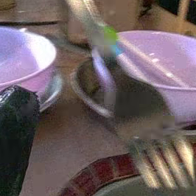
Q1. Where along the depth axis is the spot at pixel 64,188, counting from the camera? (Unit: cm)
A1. Approximately 22.0 cm

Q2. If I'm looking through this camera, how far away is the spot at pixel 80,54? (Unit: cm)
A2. Approximately 43.6 cm

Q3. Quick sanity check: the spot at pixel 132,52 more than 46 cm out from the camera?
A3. No

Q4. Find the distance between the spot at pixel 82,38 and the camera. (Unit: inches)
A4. Approximately 17.2 in

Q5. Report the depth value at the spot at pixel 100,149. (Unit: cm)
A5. Approximately 25.8 cm

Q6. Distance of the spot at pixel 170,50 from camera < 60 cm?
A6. Yes

